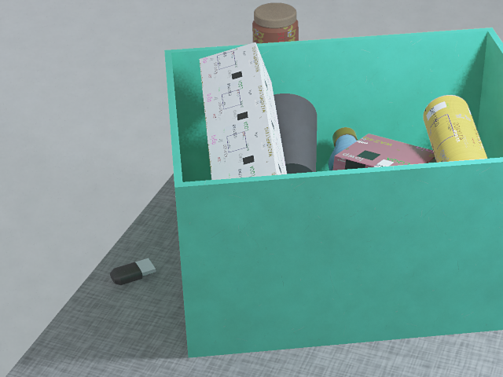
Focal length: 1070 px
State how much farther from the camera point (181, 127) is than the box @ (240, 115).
0.19 metres
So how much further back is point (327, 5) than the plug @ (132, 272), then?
2.54 metres
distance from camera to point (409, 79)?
1.32 metres
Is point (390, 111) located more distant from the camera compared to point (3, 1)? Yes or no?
no
